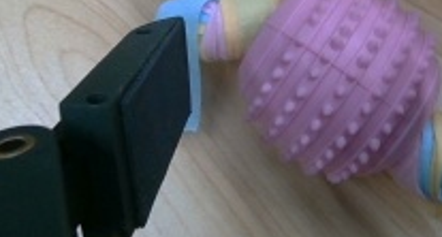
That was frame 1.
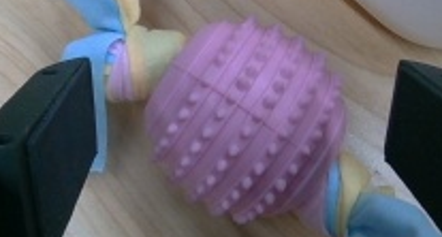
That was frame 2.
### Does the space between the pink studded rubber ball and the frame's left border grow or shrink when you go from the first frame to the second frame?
Shrink.

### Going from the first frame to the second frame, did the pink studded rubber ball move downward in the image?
Yes.

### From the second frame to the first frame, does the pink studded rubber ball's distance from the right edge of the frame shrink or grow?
Shrink.

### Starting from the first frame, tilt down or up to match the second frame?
Up.

